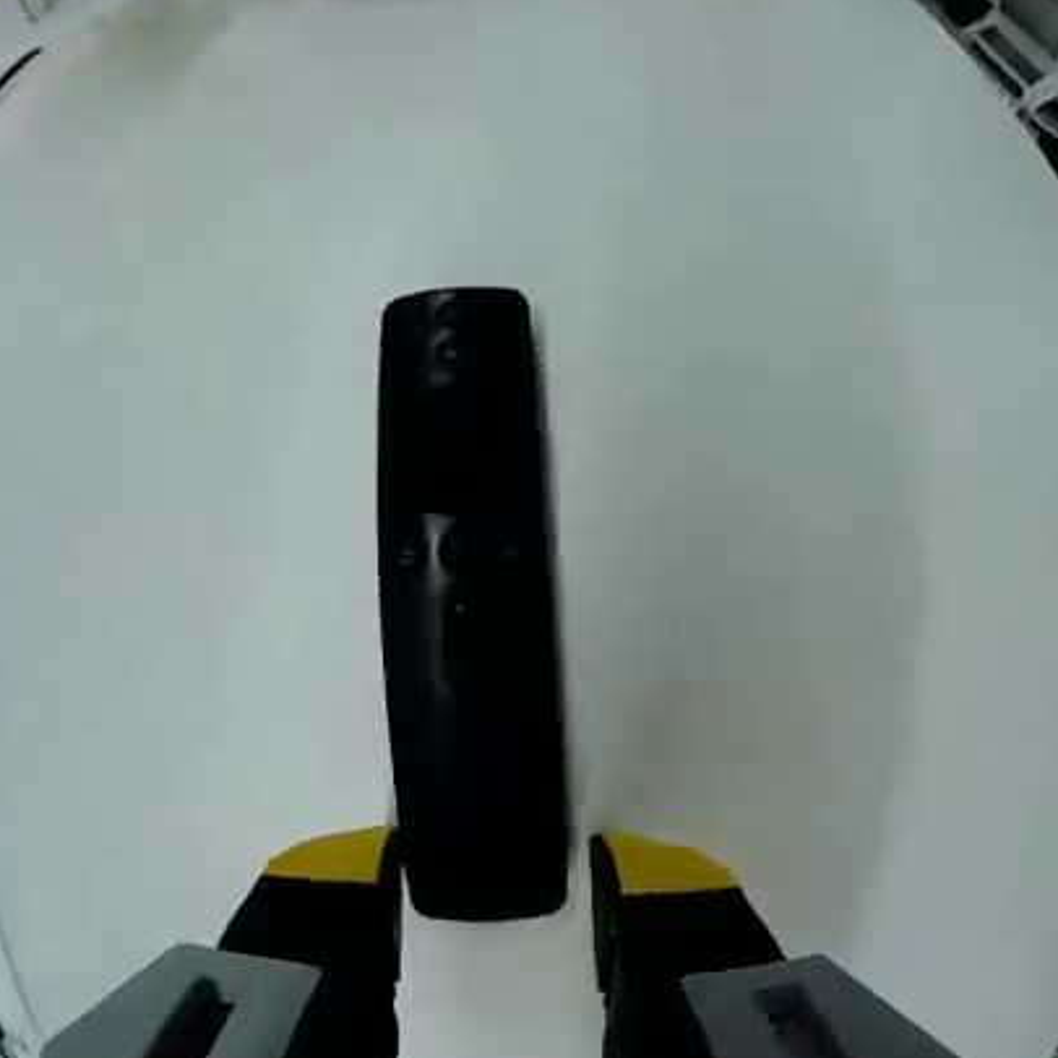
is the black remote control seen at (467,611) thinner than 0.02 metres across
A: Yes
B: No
B
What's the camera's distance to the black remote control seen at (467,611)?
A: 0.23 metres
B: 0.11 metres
B
